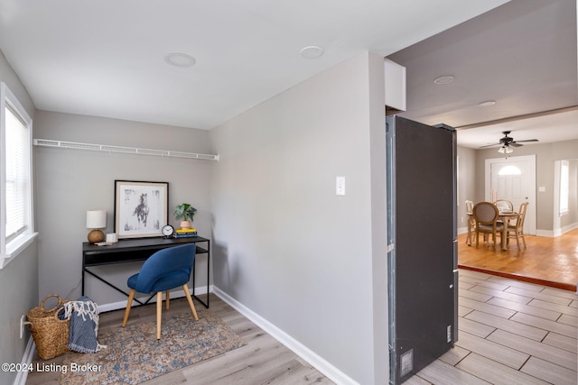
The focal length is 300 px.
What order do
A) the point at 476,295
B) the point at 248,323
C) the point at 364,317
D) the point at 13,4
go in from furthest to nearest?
the point at 476,295 > the point at 248,323 > the point at 364,317 > the point at 13,4

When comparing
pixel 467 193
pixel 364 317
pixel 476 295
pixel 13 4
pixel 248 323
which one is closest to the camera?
pixel 13 4

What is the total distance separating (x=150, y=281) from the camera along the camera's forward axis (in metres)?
2.71

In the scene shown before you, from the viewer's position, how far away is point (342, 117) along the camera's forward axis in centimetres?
206

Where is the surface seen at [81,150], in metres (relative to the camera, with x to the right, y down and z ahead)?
(-2.29, -0.47, 3.33)

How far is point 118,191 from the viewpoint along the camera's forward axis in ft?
11.5

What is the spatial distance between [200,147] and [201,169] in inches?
12.4

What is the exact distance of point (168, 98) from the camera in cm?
282

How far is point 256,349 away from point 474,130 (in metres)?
5.57

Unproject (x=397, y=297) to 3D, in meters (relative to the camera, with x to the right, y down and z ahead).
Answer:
(0.73, 0.70, 2.02)

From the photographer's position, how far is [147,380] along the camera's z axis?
2.12 metres

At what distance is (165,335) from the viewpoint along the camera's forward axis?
276cm

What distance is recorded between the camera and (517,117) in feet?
13.4

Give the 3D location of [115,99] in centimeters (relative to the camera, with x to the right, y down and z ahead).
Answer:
(-164, -88, 284)

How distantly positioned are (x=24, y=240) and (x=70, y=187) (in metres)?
1.14

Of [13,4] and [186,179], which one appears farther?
[186,179]

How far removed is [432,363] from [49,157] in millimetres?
4067

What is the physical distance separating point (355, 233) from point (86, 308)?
241cm

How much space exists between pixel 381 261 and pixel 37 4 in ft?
7.51

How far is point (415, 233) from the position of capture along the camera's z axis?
7.09 feet

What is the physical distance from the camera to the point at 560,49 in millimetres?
2176

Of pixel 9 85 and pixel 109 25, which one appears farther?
pixel 9 85

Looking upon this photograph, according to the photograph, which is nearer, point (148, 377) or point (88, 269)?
point (148, 377)
